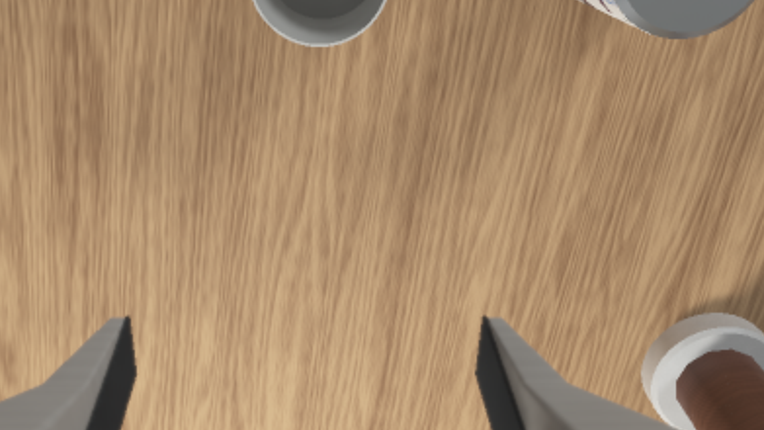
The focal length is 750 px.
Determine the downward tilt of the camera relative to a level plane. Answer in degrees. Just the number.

66

